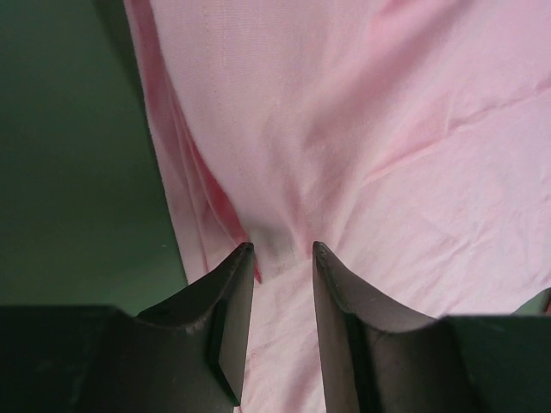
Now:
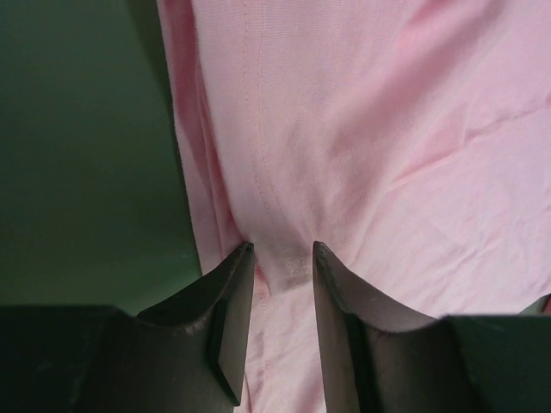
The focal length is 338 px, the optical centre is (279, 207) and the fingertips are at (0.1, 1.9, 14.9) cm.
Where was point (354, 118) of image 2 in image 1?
[327, 108]
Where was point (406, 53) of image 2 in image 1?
[380, 43]
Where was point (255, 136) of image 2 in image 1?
[230, 129]
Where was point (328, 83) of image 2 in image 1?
[299, 74]
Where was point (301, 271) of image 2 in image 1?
[281, 260]
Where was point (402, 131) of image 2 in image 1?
[376, 120]
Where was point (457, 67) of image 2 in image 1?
[431, 55]
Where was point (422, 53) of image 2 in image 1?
[395, 42]
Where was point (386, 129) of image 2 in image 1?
[360, 118]
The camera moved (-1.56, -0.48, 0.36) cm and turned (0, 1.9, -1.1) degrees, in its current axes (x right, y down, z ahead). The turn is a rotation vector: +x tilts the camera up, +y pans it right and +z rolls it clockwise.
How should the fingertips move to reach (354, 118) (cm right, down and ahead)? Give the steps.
Match in image 1: (327, 108)
Lens distortion: small
Without the rotation = (327, 108) rotated by (0, -1.9, 1.1) degrees = (317, 109)
Disparity in x = 317 − 354 = -37 px
Pixels from centre = 317 − 279 = 38 px
Depth = (focal length × move right − pixels from centre × move ahead) / disparity = (338 × (-1.56) − 38 × 0.36) / (-37) = (-527.28 − 13.68) / (-37) = -540.96 / (-37) = 14.6 cm
Right of the camera = (x − centre x) × depth / focal length = (354 − 279) × 14.6 / 338 = 3.2 cm
Down from the camera = (y − centre y) × depth / focal length = (118 − 207) × 14.6 / 338 = -3.8 cm
From the fingertips = (right, down, depth) − fingertips = (3.2, -3.8, 14.6) − (0.1, 1.9, 14.9) = (3.1, -5.7, -0.3) cm
Between the fingers? no
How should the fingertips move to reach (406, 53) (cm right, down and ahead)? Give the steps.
Match in image 1: (380, 43)
Lens distortion: small
Without the rotation = (380, 43) rotated by (0, -1.9, 1.1) degrees = (371, 46)
Disparity in x = 371 − 406 = -35 px
Pixels from centre = 371 − 279 = 92 px
Depth = (focal length × move right − pixels from centre × move ahead) / disparity = (338 × (-1.56) − 92 × 0.36) / (-35) = (-527.28 − 33.12) / (-35) = -560.4 / (-35) = 16.0 cm
Right of the camera = (x − centre x) × depth / focal length = (406 − 279) × 16.0 / 338 = 6.0 cm
Down from the camera = (y − centre y) × depth / focal length = (53 − 207) × 16.0 / 338 = -7.3 cm
From the fingertips = (right, down, depth) − fingertips = (6.0, -7.3, 16.0) − (0.1, 1.9, 14.9) = (5.9, -9.2, 1.1) cm
Between the fingers? no
